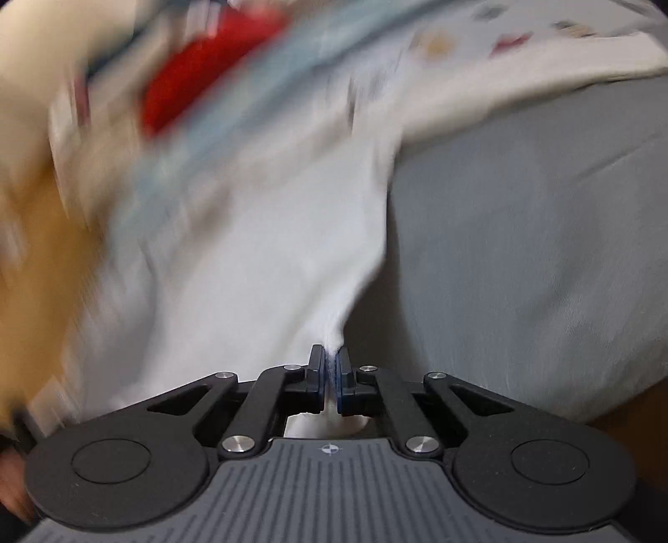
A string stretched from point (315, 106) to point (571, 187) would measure 43 centimeters.
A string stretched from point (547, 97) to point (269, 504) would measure 39 centimeters.
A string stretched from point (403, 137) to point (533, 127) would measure 15 centimeters.
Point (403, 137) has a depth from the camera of 33 centimeters.
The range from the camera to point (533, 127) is 23 centimeters.
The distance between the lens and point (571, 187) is 19 centimeters.
